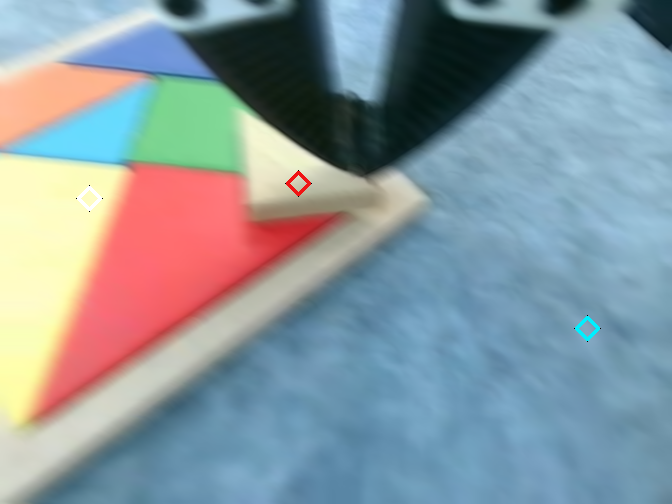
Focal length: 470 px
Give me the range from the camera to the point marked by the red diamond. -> From the viewpoint of this photo, the point marked by the red diamond is 0.122 metres away.
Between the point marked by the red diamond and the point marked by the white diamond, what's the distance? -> From the point marked by the red diamond to the point marked by the white diamond it is 0.056 metres.
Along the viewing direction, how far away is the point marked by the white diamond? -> The distance between the lens and the point marked by the white diamond is 0.126 metres.
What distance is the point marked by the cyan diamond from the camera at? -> In camera coordinates, the point marked by the cyan diamond has a depth of 0.124 metres.
